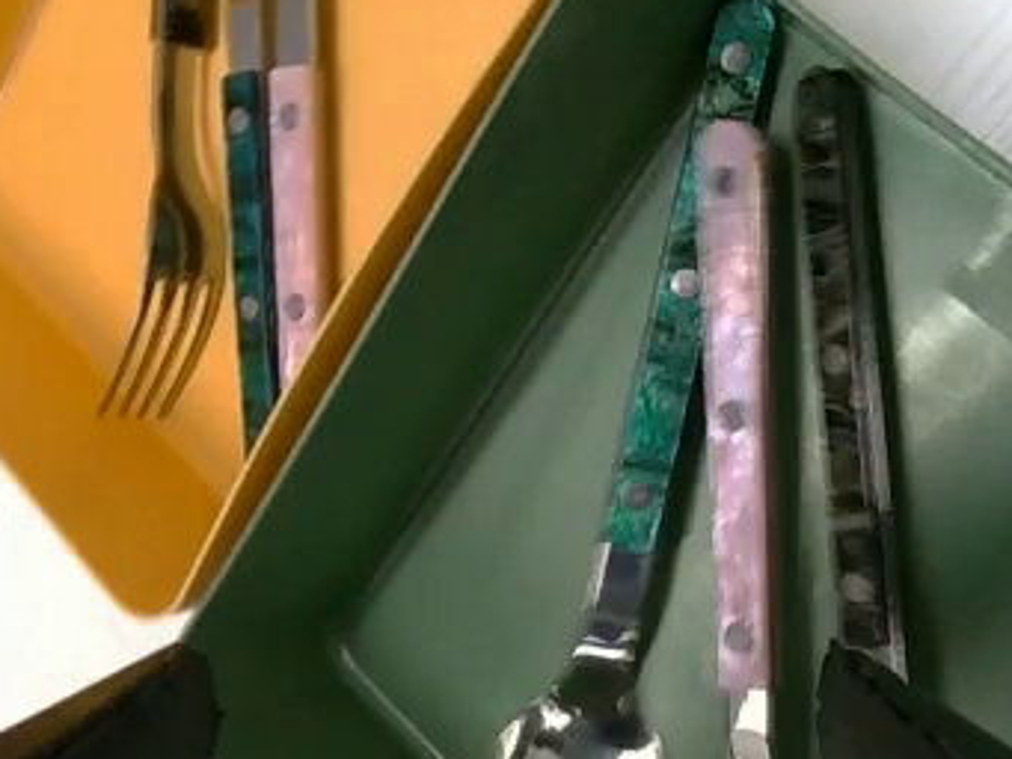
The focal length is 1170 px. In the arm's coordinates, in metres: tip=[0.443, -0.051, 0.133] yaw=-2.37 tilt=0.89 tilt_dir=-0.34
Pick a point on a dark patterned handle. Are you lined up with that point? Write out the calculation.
Dark patterned handle: pixel (244, 117)
Where the gripper would land if lowered vertically: (784, 574)
Error right in the image ≈ -0.143 m
Error up in the image ≈ 0.107 m
Image right, in the arm's axes = (cos(yaw), sin(yaw)) = (cos(-2.37), sin(-2.37)) = (-0.717, -0.697)
Image up, in the arm's axes = (-sin(yaw), cos(yaw)) = (0.697, -0.717)
Move = error right × image right + error up × image up = -0.143 × (-0.717, -0.697) + 0.107 × (0.697, -0.717) = (0.177, 0.023) m
Target = tip + move = (0.443, -0.051) + (0.177, 0.023) = (0.620, -0.028) m
Distance to move = √(0.177² + 0.023²) = 0.178 m
Lined up (within 0.02 m)? 0.178 ≥ 0.02, so no
